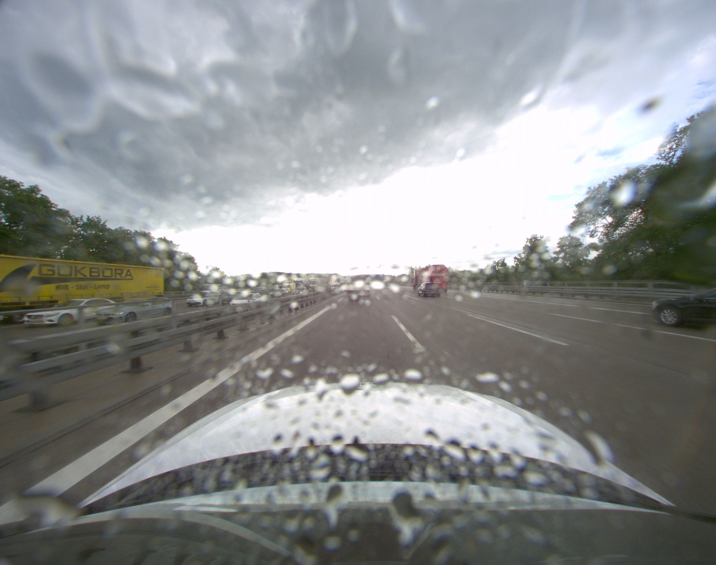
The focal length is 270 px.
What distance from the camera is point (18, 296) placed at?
1632 centimetres

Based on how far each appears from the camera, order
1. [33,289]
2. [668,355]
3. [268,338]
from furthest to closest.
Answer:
[33,289], [268,338], [668,355]

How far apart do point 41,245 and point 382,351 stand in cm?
4300

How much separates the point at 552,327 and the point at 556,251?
68562 millimetres

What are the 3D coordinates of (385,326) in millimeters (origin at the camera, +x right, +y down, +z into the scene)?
(757, 1538, 9099)

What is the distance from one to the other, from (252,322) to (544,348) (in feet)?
29.2

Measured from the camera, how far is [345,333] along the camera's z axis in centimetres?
796

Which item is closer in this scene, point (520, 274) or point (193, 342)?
point (193, 342)

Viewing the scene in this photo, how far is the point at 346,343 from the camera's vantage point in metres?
6.60

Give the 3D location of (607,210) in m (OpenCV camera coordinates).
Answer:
(25.95, -7.42, 28.42)

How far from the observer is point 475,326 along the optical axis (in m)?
8.91

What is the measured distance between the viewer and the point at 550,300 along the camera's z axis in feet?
63.5

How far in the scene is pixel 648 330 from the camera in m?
7.58

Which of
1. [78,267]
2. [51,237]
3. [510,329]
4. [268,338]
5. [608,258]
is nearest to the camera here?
[268,338]

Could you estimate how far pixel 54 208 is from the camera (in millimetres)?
35630

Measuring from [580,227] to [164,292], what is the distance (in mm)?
47447

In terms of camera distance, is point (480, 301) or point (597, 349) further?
point (480, 301)

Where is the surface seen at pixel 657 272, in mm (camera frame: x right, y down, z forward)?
(24371, -707, 22148)

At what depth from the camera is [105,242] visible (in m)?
39.4

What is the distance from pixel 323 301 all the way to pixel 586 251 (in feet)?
214

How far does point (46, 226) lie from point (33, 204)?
2414mm

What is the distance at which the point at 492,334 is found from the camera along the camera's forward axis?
24.4 ft

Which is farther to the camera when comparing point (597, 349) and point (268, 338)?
point (268, 338)
